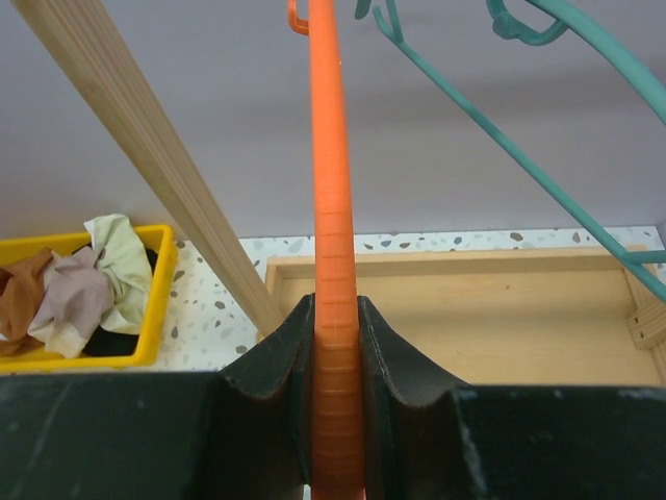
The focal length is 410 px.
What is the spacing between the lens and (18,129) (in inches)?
22.10

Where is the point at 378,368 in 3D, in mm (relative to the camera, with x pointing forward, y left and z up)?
(88, -8, -24)

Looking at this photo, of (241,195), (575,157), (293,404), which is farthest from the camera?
(241,195)

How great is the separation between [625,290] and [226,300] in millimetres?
633

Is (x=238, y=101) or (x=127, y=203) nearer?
(x=238, y=101)

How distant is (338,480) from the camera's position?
97 millimetres

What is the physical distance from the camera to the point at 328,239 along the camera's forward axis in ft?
0.363

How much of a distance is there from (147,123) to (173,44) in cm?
22.1

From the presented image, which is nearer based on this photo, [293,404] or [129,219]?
[293,404]

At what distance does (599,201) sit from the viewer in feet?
2.059

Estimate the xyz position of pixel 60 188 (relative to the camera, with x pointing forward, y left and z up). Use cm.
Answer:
(66.6, 46.1, 11.2)

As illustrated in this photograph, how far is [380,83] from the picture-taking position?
472 millimetres

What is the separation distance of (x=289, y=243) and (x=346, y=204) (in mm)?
633

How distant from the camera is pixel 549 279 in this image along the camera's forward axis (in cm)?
63.6

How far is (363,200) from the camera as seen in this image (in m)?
0.655

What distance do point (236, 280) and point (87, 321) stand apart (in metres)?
0.331

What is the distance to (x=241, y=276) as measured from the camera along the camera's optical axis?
0.457 m
